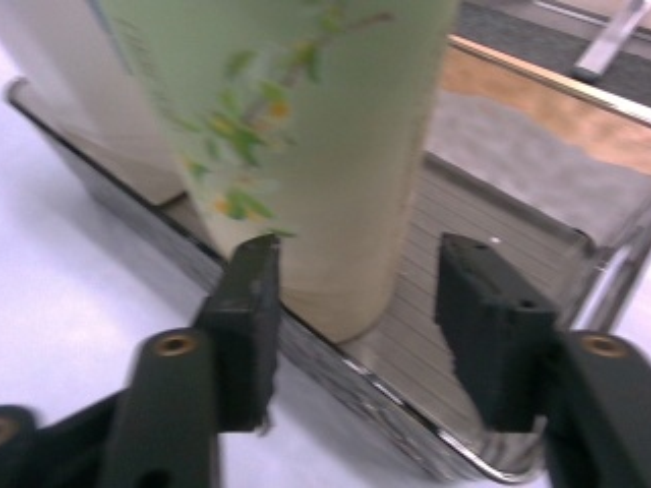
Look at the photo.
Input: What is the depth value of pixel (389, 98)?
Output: 91 mm.
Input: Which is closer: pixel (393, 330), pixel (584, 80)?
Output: Pixel (393, 330).
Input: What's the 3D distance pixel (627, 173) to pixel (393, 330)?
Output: 128 mm.
